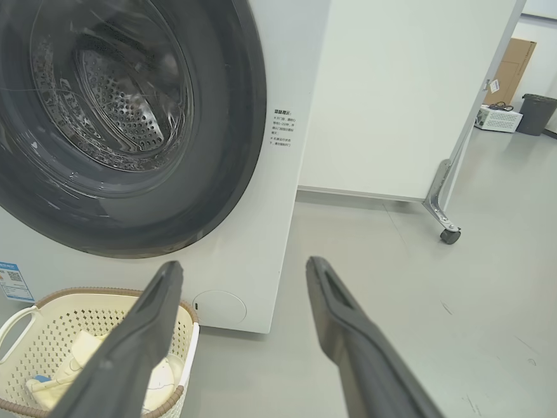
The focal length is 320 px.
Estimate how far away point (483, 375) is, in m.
0.643
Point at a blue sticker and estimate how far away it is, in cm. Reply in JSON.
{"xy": [7, 272], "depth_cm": 63.0}
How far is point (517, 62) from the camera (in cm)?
257.1
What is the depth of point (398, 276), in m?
0.898
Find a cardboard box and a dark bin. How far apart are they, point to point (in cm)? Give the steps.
Cardboard box: pixel (504, 84), depth ≈ 264.9 cm
Dark bin: pixel (540, 105), depth ≈ 256.2 cm
Offset in the image plane ≈ 32.8 cm
Depth offset = 264.9 - 256.2 = 8.7 cm
Total distance = sqrt(offset in the image plane^2 + depth offset^2) = sqrt(32.8^2 + 8.7^2) = 33.9 cm
